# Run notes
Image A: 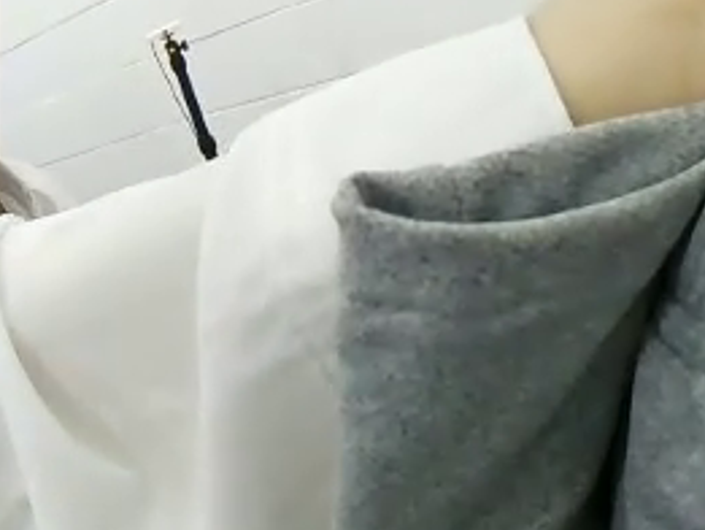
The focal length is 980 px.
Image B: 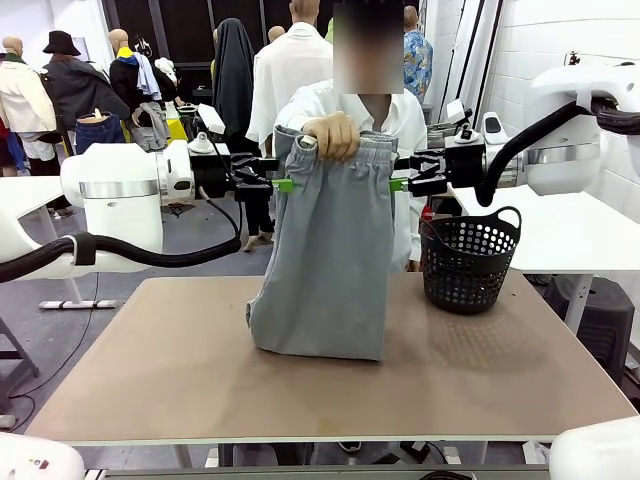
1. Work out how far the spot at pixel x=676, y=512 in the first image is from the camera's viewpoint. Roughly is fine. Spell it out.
Twelve centimetres.
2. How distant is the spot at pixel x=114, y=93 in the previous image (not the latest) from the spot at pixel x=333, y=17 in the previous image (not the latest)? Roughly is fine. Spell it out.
Eighty centimetres.
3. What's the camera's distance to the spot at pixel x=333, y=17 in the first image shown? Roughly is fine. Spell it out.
Two hundred eighteen centimetres.
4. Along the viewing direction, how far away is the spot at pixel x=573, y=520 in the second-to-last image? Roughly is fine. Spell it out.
Thirteen centimetres.
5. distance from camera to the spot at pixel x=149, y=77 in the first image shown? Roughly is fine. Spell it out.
Two hundred fifty-seven centimetres.
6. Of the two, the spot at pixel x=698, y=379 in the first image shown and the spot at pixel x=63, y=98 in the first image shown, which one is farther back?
The spot at pixel x=63, y=98 in the first image shown.
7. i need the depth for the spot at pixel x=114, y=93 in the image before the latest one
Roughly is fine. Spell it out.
Two hundred sixty-seven centimetres.
